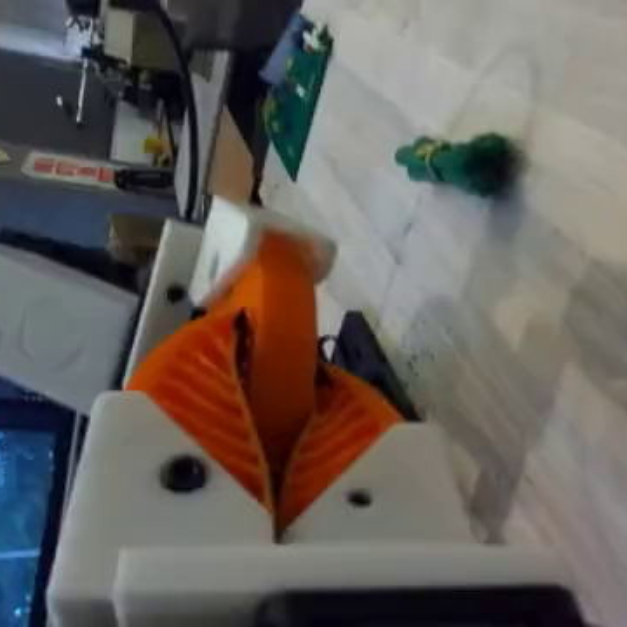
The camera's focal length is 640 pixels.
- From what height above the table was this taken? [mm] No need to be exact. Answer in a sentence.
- It's 208 millimeters up.
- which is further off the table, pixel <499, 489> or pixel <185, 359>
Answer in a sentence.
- Pixel <185, 359> is higher.
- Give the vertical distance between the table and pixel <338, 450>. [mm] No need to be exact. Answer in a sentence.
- It's 157 millimeters up.
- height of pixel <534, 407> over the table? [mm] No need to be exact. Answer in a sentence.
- Its height is 0 millimeters.
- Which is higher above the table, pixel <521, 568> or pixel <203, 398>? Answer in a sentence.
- It's pixel <203, 398>.
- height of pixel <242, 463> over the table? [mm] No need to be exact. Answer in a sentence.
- It's 177 millimeters up.
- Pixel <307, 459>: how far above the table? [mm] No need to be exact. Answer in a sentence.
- It's 163 millimeters up.
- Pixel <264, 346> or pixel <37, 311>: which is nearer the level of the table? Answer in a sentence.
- It's pixel <264, 346>.
